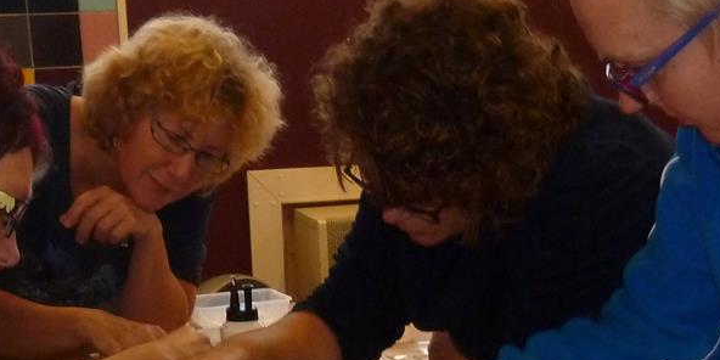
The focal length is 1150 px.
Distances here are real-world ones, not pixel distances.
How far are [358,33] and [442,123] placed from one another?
21 cm

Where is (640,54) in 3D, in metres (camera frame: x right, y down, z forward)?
(0.27, -0.12, 1.13)

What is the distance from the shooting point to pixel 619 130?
1712 mm

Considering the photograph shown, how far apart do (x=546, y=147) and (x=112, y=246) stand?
1.05 metres

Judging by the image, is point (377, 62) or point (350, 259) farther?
point (350, 259)

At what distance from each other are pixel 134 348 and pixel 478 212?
558mm

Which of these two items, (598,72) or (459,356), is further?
(598,72)

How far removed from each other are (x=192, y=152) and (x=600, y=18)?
1231mm

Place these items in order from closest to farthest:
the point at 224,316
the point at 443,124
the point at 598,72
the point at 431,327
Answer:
the point at 443,124, the point at 431,327, the point at 224,316, the point at 598,72

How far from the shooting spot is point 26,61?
3.21 meters

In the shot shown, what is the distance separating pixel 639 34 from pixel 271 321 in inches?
44.8

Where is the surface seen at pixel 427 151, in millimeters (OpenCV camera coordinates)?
(94, -39, 1600)

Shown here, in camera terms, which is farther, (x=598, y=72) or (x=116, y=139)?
(x=598, y=72)

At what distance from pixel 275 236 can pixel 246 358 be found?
177 cm

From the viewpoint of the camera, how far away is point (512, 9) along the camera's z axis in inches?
66.3

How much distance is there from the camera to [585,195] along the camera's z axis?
1666 millimetres

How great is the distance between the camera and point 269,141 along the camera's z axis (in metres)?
2.42

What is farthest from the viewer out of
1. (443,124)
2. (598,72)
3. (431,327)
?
(598,72)

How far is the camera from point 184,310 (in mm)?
2337

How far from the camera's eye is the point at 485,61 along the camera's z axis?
5.28 ft

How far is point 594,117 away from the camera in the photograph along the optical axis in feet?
5.69

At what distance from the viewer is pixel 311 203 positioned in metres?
3.50

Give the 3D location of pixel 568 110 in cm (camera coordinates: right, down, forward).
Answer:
(31, -10, 171)
